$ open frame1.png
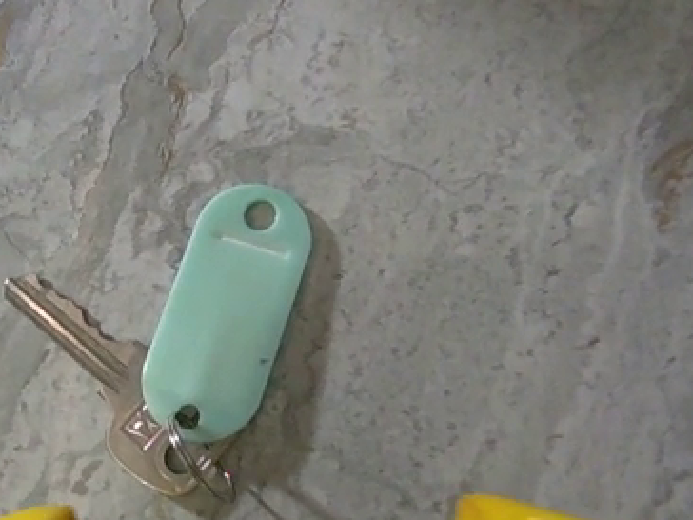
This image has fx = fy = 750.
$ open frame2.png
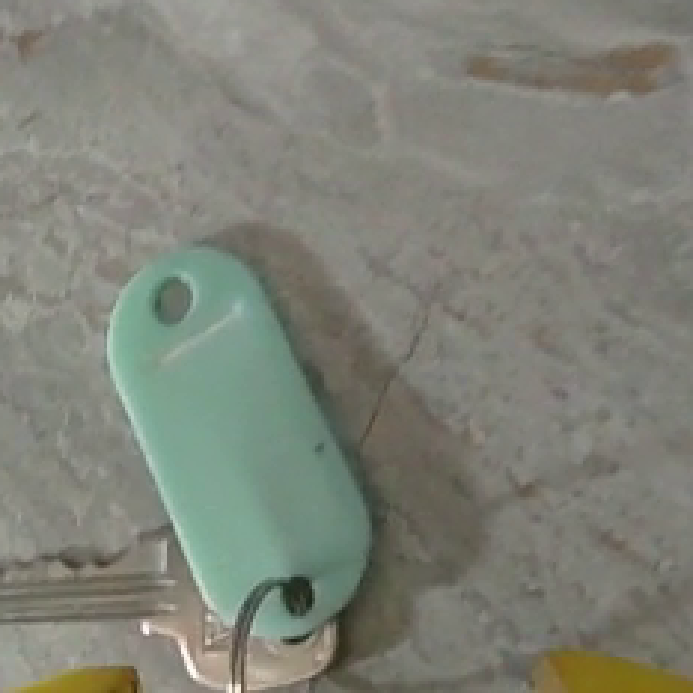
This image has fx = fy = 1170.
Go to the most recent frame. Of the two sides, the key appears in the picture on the left.
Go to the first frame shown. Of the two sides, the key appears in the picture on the left.
